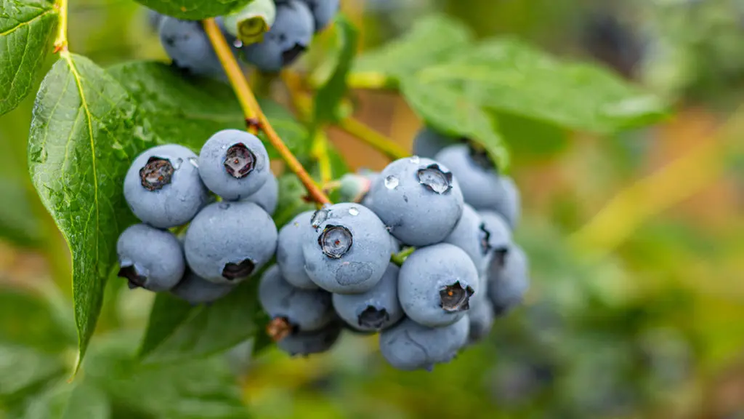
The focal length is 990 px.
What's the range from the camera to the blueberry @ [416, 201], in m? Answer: 0.165 m
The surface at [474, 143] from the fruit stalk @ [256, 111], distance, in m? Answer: 0.051 m
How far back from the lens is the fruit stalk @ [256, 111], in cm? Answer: 17.9 cm
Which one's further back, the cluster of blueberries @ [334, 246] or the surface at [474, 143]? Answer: the surface at [474, 143]
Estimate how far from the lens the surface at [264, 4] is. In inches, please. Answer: 7.1 in
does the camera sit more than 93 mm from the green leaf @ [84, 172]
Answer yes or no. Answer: yes
